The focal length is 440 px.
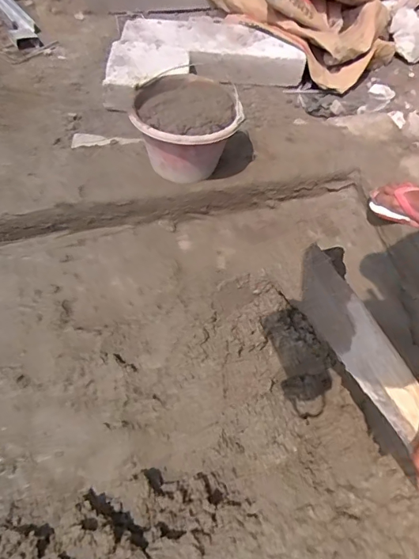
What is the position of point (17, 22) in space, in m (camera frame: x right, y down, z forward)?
(-0.650, -0.870, 1.492)

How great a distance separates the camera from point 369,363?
0.390 metres

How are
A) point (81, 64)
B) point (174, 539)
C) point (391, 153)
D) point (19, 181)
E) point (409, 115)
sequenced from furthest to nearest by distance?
point (81, 64) → point (409, 115) → point (391, 153) → point (19, 181) → point (174, 539)

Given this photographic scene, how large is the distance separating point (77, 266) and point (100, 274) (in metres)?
0.056

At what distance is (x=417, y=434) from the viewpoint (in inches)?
13.93

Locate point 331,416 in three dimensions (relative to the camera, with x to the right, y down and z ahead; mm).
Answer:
(186, 209, 671)

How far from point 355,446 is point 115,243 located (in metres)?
0.670

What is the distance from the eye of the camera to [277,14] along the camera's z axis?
1.390m

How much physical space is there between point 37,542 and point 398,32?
5.812 feet

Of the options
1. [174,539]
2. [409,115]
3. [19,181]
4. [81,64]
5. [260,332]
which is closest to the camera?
[260,332]

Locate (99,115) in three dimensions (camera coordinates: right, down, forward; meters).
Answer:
(-0.319, -0.474, 1.272)

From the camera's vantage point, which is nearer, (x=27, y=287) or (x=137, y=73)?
(x=27, y=287)

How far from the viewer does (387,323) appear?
3.077 feet

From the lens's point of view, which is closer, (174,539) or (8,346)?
(174,539)

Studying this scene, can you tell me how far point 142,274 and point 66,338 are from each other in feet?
0.737

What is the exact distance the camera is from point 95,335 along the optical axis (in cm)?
87.2

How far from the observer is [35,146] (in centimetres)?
118.5

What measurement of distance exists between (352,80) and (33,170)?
1.037 metres

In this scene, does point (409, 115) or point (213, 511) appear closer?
point (213, 511)

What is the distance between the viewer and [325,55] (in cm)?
139.0

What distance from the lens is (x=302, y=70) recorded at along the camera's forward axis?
1.400 meters

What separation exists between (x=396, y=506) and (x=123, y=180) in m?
0.828

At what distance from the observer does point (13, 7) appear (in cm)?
153.3
